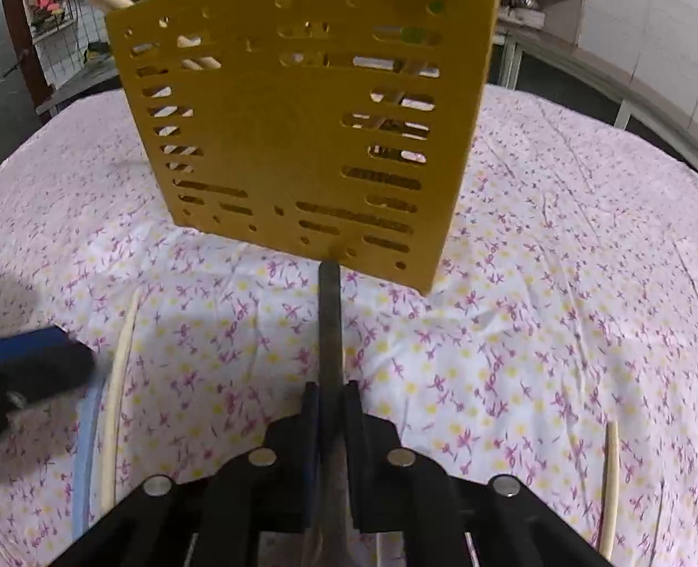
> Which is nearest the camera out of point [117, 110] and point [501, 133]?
Point [501, 133] is in front.
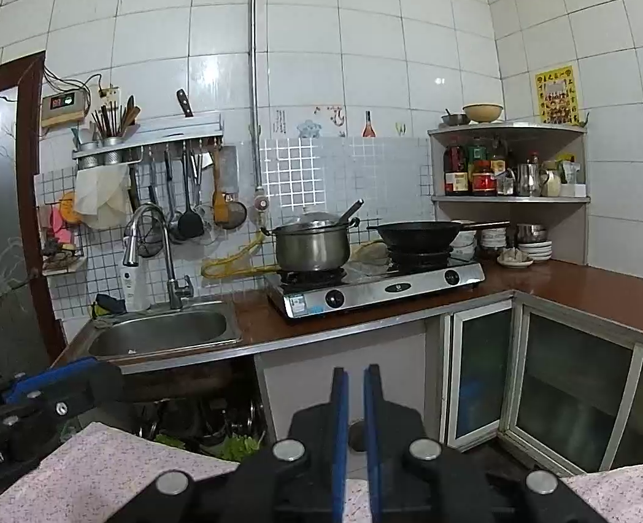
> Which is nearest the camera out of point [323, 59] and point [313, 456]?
Point [313, 456] is in front.
